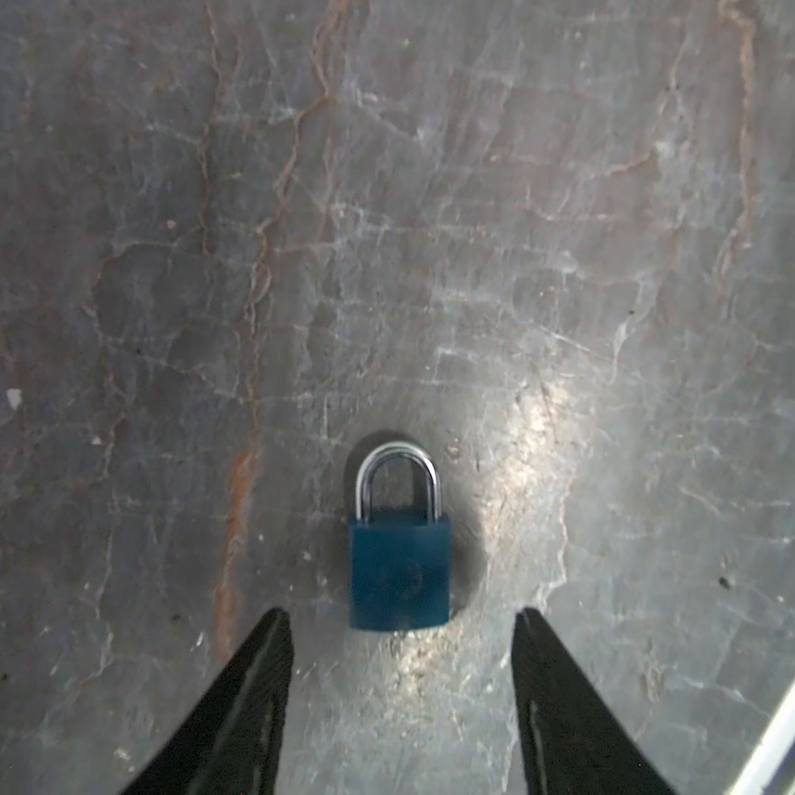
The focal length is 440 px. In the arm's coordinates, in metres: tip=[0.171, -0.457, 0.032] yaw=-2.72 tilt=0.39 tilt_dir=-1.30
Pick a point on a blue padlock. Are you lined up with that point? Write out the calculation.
Blue padlock: at (399, 572)
Where the gripper would land: (392, 610)
Gap right in the picture ≈ 0.001 m
Gap up in the picture ≈ 0.008 m
Picture right, in the arm's axes = (cos(yaw), sin(yaw)) = (cos(-2.72), sin(-2.72)) = (-0.912, -0.409)
Picture up, in the arm's axes = (-sin(yaw), cos(yaw)) = (0.409, -0.912)
Move = gap right * picture right + gap up * picture up = 0.001 * (-0.912, -0.409) + 0.008 * (0.409, -0.912) = (0.002, -0.008) m
New position = tip + move = (0.171, -0.457) + (0.002, -0.008) = (0.173, -0.465) m
Length of the move = sqrt(0.002^2 + (-0.008)^2) = 0.008 m
Lined up (within 0.02 m)? 0.008 < 0.02, so yes
